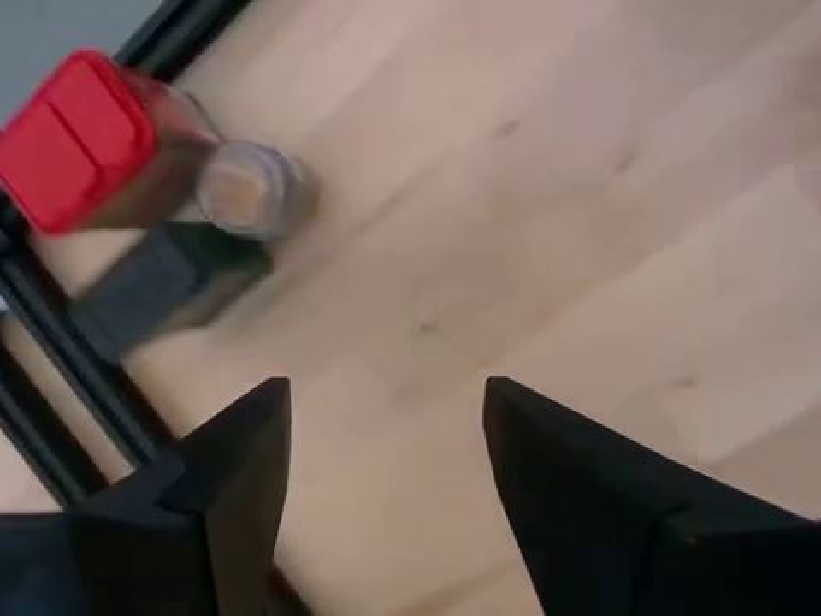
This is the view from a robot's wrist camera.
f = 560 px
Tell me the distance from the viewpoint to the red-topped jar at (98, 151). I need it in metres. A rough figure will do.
0.20 m
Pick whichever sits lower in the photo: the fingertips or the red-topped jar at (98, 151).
The fingertips
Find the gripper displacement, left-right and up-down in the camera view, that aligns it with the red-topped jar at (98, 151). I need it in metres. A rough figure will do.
Left 0.10 m, up 0.04 m
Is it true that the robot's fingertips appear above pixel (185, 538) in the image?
Yes
